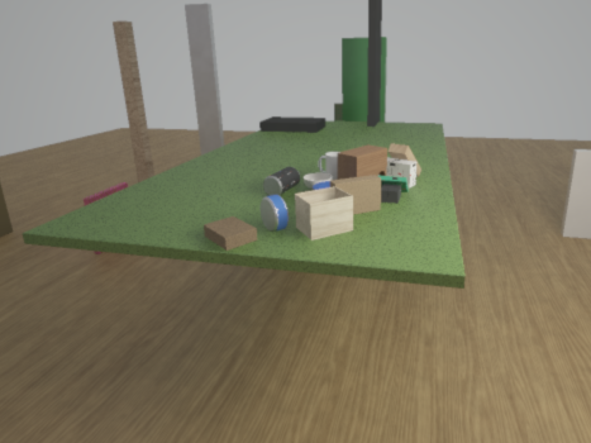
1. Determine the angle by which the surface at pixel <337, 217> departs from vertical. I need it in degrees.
Approximately 0 degrees
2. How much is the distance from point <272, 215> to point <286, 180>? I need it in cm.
Approximately 29.2cm
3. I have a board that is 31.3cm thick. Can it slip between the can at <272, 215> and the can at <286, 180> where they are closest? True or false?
False
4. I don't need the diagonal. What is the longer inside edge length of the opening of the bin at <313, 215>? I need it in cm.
Approximately 10.6cm
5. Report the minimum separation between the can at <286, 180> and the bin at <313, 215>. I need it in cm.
Approximately 22.0cm
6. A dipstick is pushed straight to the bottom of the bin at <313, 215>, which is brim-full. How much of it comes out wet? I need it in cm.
Approximately 8.5cm
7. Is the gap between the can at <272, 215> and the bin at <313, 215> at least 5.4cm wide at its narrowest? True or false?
False
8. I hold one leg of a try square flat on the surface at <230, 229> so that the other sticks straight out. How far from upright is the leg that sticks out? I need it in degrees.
Approximately 2 degrees
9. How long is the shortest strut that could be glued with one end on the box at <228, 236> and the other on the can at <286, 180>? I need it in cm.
Approximately 22.7cm
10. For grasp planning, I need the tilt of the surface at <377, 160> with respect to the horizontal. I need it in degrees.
Approximately 90 degrees
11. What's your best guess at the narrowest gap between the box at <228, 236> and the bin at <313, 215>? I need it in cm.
Approximately 10.7cm
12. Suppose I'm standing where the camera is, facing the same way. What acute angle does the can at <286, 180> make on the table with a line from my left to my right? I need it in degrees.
Approximately 62 degrees
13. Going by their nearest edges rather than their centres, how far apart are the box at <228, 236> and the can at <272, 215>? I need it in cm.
Approximately 4.4cm
